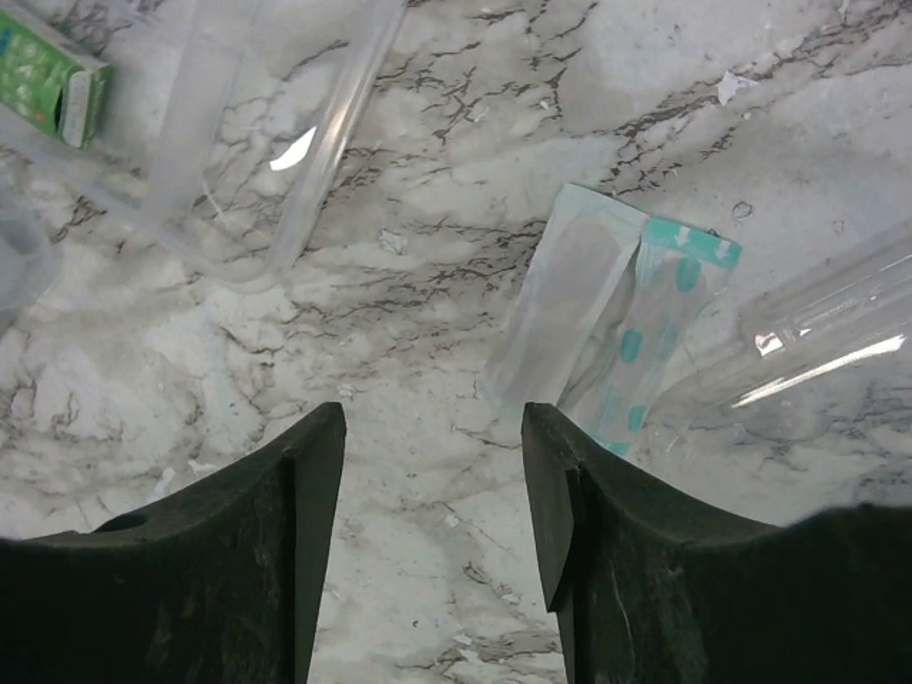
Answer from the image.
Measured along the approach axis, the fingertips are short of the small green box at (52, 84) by 124 mm.
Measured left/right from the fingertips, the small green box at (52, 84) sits 140 mm to the left.
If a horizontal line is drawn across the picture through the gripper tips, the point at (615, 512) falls below it.
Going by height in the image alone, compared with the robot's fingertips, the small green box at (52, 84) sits higher.
